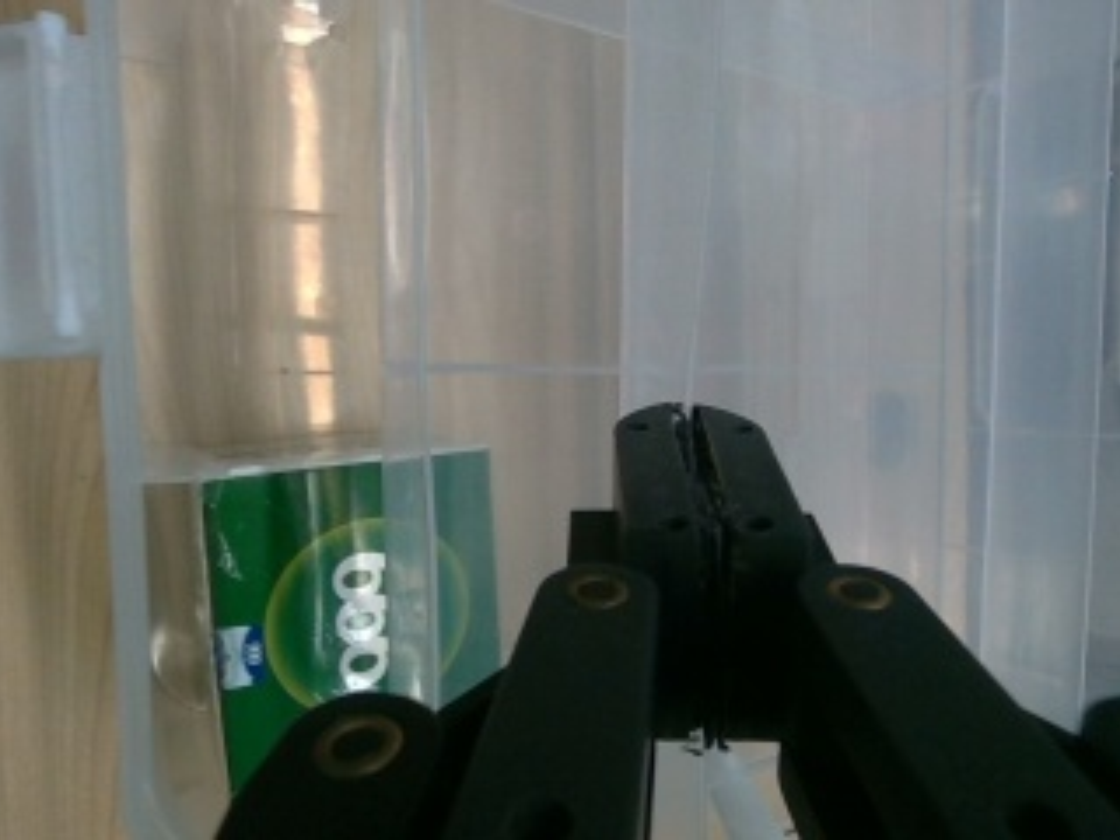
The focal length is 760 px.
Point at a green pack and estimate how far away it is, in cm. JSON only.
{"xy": [320, 603], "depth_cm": 19.5}
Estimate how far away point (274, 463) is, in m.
0.19
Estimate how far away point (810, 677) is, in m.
0.07
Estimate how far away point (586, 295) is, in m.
0.32
